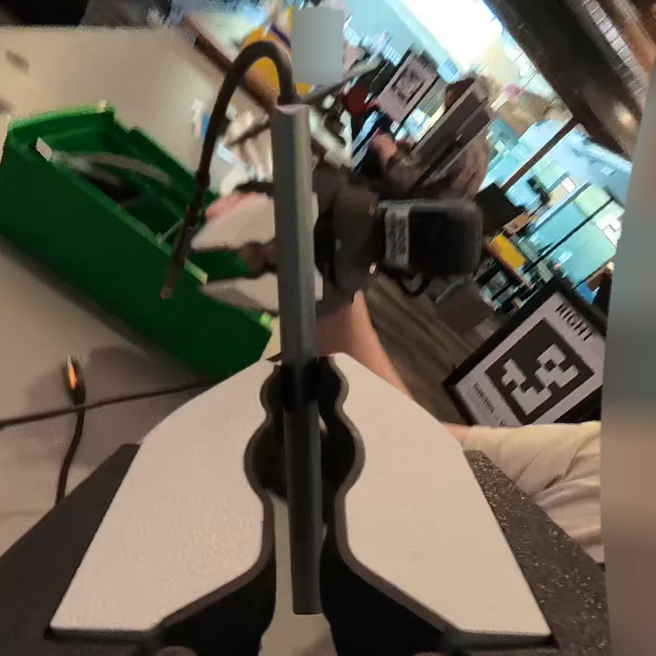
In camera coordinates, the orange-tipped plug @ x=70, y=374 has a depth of 15.3 inches.
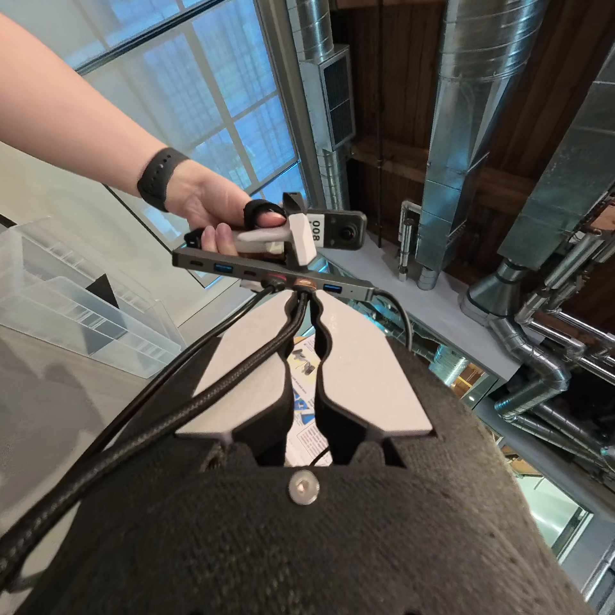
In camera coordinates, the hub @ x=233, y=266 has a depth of 6.7 inches.
